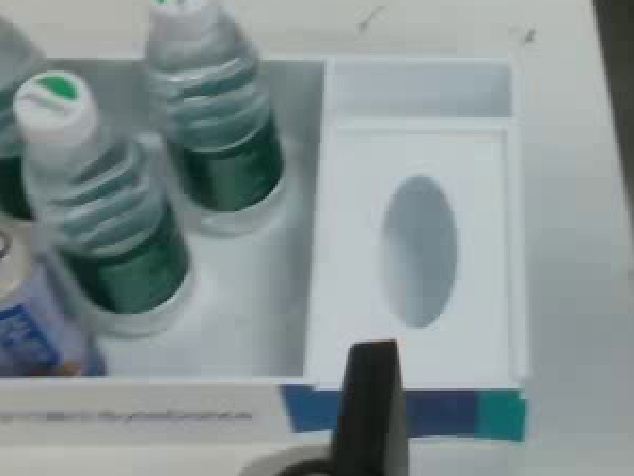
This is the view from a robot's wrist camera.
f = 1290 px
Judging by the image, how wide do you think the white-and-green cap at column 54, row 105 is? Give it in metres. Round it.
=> 0.03
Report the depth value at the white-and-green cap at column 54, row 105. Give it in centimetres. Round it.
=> 55
